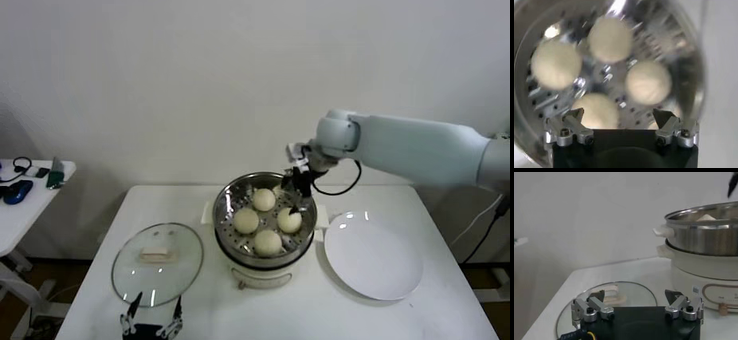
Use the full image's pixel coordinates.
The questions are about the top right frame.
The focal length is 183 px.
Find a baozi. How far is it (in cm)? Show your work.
Position in the image: (611, 39)
Endpoints: (608, 63), (612, 16)
Size in the image = sqrt((612 - 608)^2 + (63 - 16)^2) = 47 px
Real size: about 7.7 cm
Distance = focal length * real size / size in the image = 183 * 7.7 / 47 = 30.0 cm
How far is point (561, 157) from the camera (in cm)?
12.9
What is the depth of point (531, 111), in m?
0.275
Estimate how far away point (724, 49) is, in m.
0.559
